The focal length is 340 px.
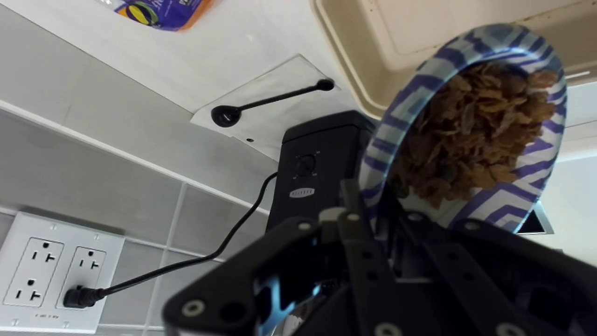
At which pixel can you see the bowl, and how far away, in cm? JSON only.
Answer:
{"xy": [397, 118], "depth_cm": 13.5}

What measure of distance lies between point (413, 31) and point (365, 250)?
28.5 cm

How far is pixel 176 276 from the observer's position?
47.9cm

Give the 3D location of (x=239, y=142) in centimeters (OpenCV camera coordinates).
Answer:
(-10.7, -4.7, 59.1)

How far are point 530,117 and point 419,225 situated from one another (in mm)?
98

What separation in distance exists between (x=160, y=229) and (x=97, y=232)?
0.080 m

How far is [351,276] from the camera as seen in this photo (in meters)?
0.088

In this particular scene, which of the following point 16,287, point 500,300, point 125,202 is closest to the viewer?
point 500,300

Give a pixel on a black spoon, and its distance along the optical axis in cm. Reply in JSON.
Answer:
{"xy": [274, 97], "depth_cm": 45.6}

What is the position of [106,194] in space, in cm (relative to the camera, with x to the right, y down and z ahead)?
(-24.0, 3.1, 42.1)

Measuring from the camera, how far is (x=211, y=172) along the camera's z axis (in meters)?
0.540

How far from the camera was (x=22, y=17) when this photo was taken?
375 millimetres

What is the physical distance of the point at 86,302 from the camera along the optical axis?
14.06 inches

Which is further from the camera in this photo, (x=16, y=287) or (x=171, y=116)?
(x=171, y=116)

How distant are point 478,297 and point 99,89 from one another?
47.1cm

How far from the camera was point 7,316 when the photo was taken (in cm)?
33.3

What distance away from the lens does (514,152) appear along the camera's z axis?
0.180 metres

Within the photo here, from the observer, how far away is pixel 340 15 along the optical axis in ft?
0.970

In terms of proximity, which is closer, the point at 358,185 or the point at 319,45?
the point at 358,185
